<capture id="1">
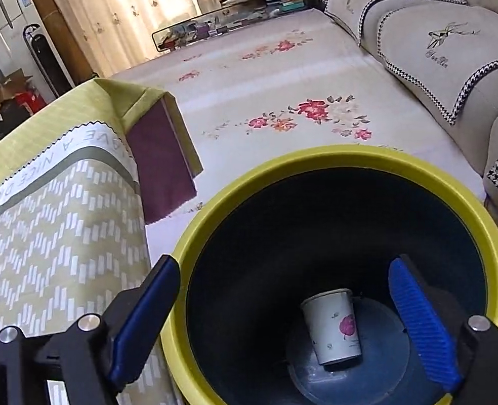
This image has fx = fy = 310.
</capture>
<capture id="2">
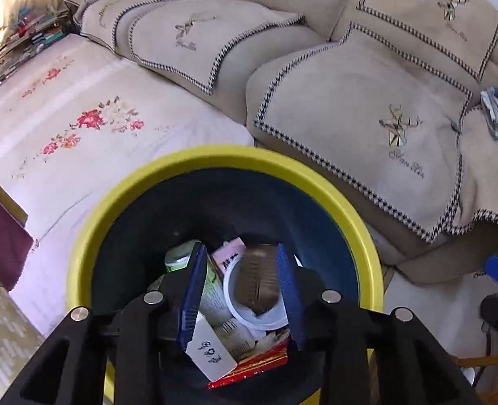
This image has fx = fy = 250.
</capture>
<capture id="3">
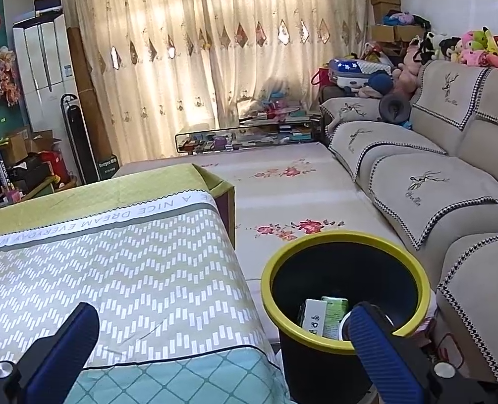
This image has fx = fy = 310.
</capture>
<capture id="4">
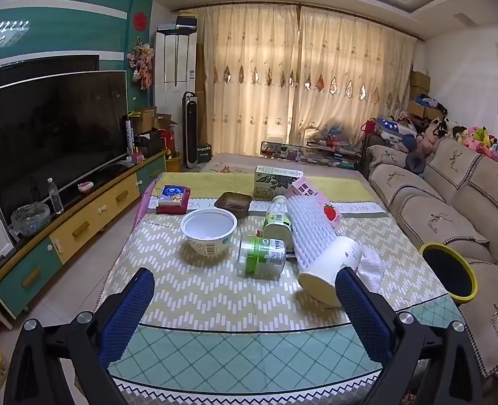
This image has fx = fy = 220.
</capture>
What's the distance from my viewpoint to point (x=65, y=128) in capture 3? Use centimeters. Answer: 232.3 cm or so.
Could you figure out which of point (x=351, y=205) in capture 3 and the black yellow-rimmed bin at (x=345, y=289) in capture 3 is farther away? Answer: It's point (x=351, y=205) in capture 3.
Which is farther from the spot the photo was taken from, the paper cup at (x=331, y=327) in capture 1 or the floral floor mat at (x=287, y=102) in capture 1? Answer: That would be the floral floor mat.
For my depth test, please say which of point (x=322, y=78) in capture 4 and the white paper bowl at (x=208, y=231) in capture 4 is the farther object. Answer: point (x=322, y=78) in capture 4
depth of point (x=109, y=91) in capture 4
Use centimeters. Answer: Estimated at 148.7 cm.
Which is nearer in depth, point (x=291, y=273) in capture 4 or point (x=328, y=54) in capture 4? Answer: Point (x=291, y=273) in capture 4 is nearer the lens.
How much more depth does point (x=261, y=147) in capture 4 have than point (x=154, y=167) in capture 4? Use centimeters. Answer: Close to 96.2 cm.
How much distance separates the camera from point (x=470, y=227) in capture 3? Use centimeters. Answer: Its depth is about 81.1 cm.
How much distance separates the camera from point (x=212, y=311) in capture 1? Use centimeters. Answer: 24.3 cm from the camera.
